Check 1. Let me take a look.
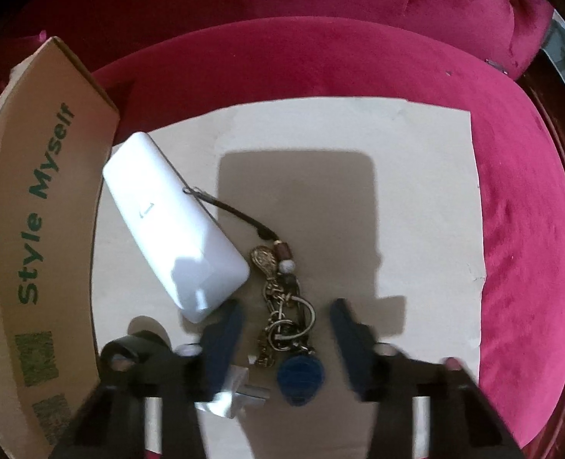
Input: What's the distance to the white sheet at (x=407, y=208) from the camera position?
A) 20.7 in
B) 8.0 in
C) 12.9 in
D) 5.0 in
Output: D
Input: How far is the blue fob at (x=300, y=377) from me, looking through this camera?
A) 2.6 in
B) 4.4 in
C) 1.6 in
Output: B
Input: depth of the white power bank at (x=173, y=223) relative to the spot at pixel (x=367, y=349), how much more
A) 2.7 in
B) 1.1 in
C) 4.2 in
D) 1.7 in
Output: D
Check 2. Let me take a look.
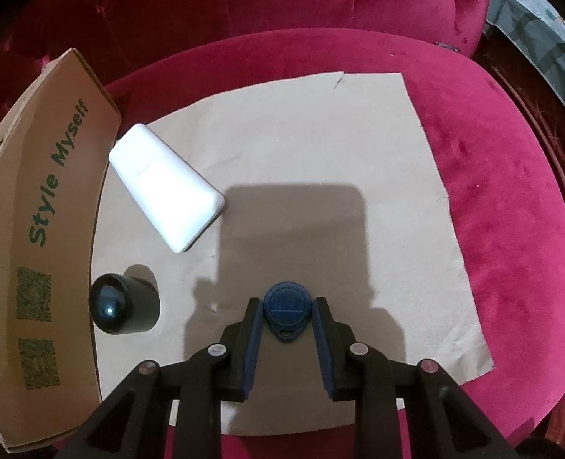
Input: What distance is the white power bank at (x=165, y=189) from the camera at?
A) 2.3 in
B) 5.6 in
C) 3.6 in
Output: B
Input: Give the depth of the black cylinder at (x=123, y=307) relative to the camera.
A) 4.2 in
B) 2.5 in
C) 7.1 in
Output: A
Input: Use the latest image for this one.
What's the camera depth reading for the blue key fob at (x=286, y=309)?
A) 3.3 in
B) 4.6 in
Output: B
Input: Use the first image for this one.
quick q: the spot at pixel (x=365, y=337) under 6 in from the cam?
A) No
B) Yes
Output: B
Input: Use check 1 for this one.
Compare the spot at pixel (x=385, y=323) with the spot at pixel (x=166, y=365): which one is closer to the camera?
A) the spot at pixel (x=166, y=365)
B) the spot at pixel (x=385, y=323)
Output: A
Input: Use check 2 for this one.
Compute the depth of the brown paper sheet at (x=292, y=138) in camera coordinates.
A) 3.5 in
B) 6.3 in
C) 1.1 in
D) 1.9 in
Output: B
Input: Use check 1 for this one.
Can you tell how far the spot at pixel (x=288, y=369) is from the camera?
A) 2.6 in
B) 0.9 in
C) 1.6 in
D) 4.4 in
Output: D
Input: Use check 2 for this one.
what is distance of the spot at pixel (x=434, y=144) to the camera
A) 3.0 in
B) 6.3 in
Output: B
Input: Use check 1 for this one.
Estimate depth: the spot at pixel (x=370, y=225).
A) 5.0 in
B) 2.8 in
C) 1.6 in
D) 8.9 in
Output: A
